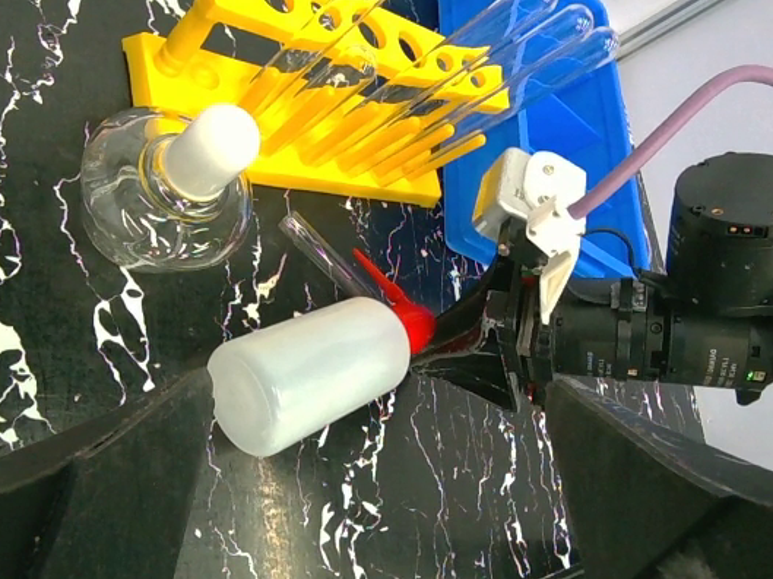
Q1. Is the yellow rack seen at column 161, row 60 neither right of the centre nor in the exact middle of the photo?
A1. Yes.

Q2. The yellow rack seen at column 161, row 60 would linger in the frame longest under a pan in which direction, left or right?
A2. Left.

